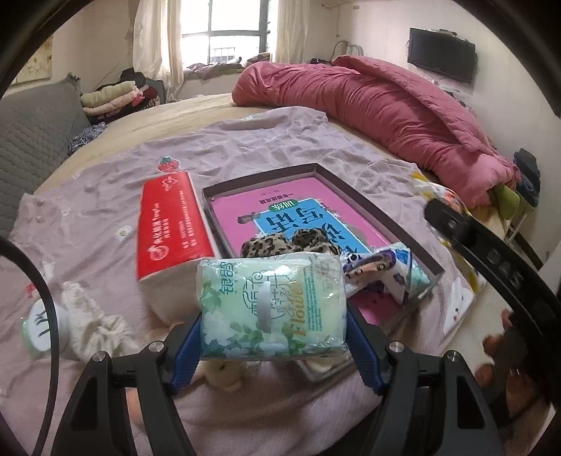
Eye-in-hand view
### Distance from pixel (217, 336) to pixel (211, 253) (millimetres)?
Roughly 85 millimetres.

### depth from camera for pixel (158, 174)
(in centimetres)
Roughly 40.6 centimetres.

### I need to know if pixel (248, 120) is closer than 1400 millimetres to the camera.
Yes.

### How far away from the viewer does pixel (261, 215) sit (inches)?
Roughly 12.5 inches.

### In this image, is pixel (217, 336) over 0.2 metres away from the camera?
No.

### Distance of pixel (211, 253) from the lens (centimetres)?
Roughly 16.4 centimetres.

